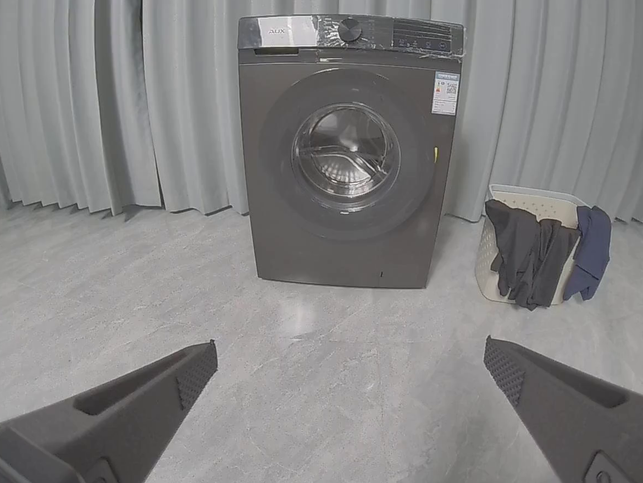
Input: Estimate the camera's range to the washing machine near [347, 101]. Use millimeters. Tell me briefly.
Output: The range from the camera to the washing machine near [347, 101] is 724 mm.
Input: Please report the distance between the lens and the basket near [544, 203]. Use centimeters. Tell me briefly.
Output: Seen from the camera, the basket near [544, 203] lies at a depth of 97.7 cm.
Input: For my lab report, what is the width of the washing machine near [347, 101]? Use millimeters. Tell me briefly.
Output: The washing machine near [347, 101] is roughly 587 mm across.
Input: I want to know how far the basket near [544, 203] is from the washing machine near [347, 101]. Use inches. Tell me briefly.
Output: The basket near [544, 203] and the washing machine near [347, 101] are 33.8 in apart.
